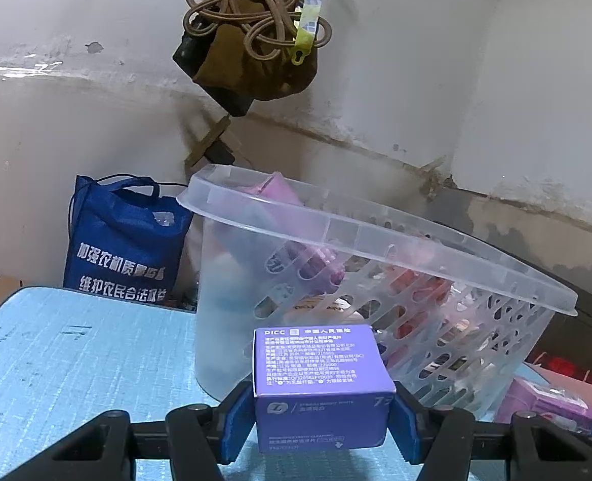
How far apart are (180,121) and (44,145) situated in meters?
0.315

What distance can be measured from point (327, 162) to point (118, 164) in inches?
21.93

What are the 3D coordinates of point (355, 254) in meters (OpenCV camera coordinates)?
(0.030, 0.007, 0.188)

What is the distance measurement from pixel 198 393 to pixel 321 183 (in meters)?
0.889

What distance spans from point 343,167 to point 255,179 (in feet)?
2.546

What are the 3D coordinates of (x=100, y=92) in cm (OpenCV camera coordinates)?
(-42.1, -33.5, 69.8)

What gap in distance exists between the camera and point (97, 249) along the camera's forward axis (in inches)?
26.40

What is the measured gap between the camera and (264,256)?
0.623 feet

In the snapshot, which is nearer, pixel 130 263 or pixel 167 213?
pixel 130 263

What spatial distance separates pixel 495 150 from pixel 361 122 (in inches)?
19.80

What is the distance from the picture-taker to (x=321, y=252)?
0.615 ft

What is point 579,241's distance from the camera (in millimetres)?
880

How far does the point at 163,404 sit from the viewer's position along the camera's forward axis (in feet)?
0.658

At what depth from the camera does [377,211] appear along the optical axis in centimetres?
37.1

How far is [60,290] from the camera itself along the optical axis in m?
0.293

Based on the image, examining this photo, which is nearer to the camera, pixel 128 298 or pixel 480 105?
pixel 128 298

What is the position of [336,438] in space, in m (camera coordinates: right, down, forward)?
(0.015, 0.073, 0.127)

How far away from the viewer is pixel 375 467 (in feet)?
0.626

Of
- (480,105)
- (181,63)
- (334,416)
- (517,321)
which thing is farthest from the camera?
(480,105)

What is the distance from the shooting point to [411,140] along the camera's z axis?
3.880 ft

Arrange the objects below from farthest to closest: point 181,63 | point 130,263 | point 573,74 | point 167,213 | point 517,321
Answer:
point 573,74, point 167,213, point 130,263, point 181,63, point 517,321

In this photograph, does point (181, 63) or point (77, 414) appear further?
point (181, 63)

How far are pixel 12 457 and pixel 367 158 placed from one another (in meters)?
1.111
